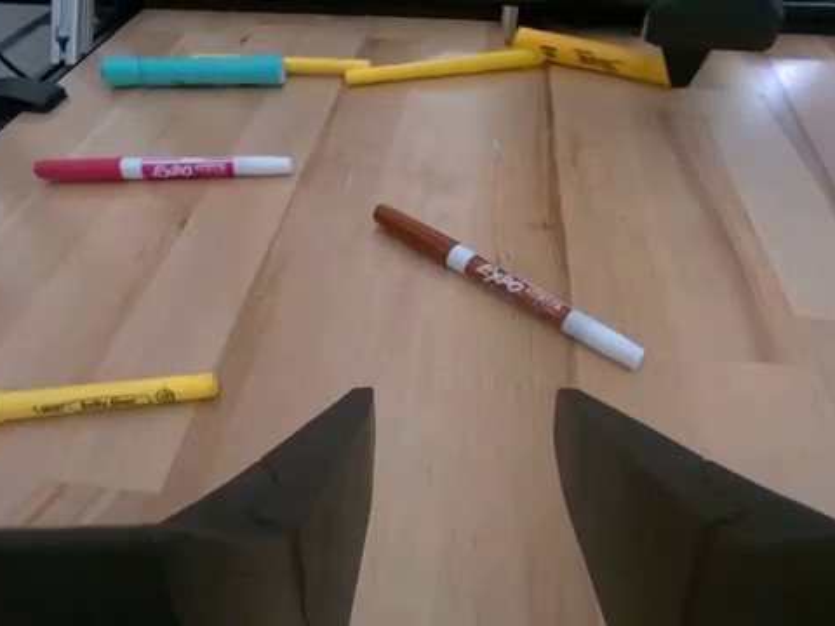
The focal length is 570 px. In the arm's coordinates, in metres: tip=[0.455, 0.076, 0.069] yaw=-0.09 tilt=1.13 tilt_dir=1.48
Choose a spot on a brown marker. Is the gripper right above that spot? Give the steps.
Brown marker: pixel (427, 240)
Going straight down, the gripper lands at: (454, 569)
Gap right in the picture ~ -0.007 m
Gap up in the picture ~ 0.139 m
Picture right, in the arm's axes = (cos(yaw), sin(yaw)) = (cos(-0.09), sin(-0.09)) = (0.996, -0.090)
Picture up, in the arm's axes = (-sin(yaw), cos(yaw)) = (0.090, 0.996)
Move = gap right * picture right + gap up * picture up = -0.007 * (0.996, -0.090) + 0.139 * (0.090, 0.996) = (0.006, 0.139) m
New position = tip + move = (0.455, 0.076) + (0.006, 0.139) = (0.461, 0.215) m
Distance to move = sqrt(0.006**2 + 0.139**2) = 0.139 m
Lined up (within 0.02 m)? 0.139 >= 0.02, so no
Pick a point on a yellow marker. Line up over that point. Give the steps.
Yellow marker: pixel (616, 59)
Going straight down, the gripper lands at: (454, 569)
Gap right in the picture ~ 0.123 m
Gap up in the picture ~ 0.320 m
Picture right, in the arm's axes = (cos(yaw), sin(yaw)) = (cos(-0.09), sin(-0.09)) = (0.996, -0.090)
Picture up, in the arm's axes = (-sin(yaw), cos(yaw)) = (0.090, 0.996)
Move = gap right * picture right + gap up * picture up = 0.123 * (0.996, -0.090) + 0.320 * (0.090, 0.996) = (0.151, 0.308) m
New position = tip + move = (0.455, 0.076) + (0.151, 0.308) = (0.606, 0.384) m
Distance to move = sqrt(0.151**2 + 0.308**2) = 0.343 m
Lined up before moving (within 0.02 m)? 0.343 >= 0.02, so no
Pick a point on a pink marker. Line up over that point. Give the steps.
Pink marker: pixel (120, 167)
Going straight down, the gripper lands at: (454, 569)
Gap right in the picture ~ -0.165 m
Gap up in the picture ~ 0.198 m
Picture right, in the arm's axes = (cos(yaw), sin(yaw)) = (cos(-0.09), sin(-0.09)) = (0.996, -0.090)
Picture up, in the arm's axes = (-sin(yaw), cos(yaw)) = (0.090, 0.996)
Move = gap right * picture right + gap up * picture up = -0.165 * (0.996, -0.090) + 0.198 * (0.090, 0.996) = (-0.147, 0.212) m
New position = tip + move = (0.455, 0.076) + (-0.147, 0.212) = (0.308, 0.288) m
Distance to move = sqrt((-0.147)**2 + 0.212**2) = 0.258 m
Lined up before moving (within 0.02 m)? 0.258 >= 0.02, so no
